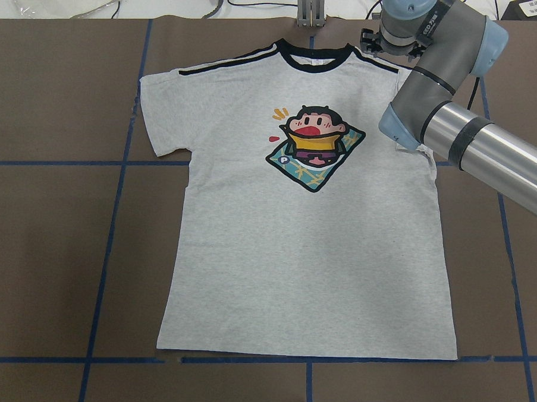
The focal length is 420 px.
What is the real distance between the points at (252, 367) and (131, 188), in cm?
44.6
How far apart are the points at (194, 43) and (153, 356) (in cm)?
72.5
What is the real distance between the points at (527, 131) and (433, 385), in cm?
59.0
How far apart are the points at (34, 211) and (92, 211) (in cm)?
11.9
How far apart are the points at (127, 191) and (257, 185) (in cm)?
26.9
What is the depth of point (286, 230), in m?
0.84
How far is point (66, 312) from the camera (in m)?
0.78
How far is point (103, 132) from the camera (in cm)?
92.7
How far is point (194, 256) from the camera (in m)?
0.82
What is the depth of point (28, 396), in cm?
72.9
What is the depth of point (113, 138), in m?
0.92
